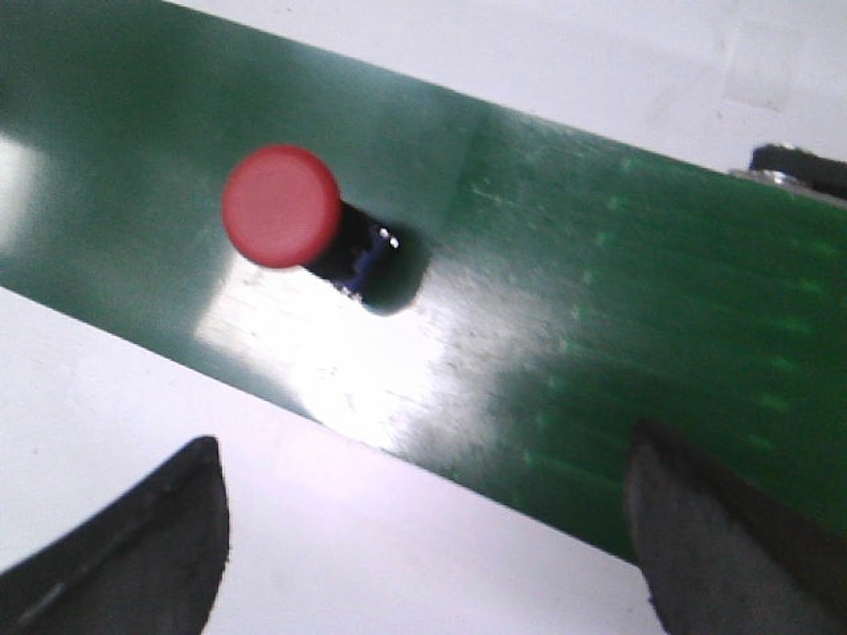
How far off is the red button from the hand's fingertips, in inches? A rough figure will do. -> About 4in from the red button.
